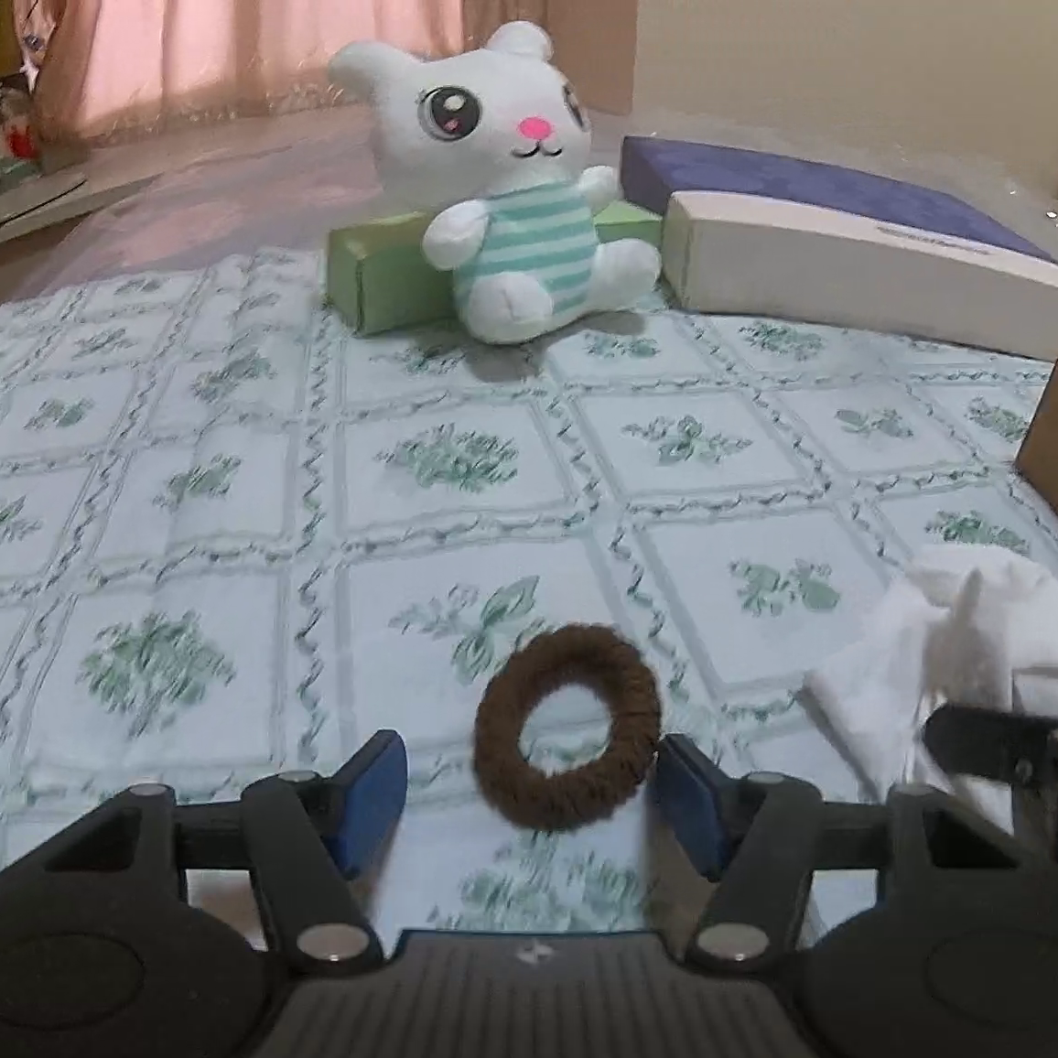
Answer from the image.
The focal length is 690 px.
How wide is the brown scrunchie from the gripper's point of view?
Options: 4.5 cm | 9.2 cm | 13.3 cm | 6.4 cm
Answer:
4.5 cm
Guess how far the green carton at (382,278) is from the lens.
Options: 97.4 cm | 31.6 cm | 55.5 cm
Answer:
31.6 cm
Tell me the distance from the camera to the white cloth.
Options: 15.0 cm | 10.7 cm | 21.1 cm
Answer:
15.0 cm
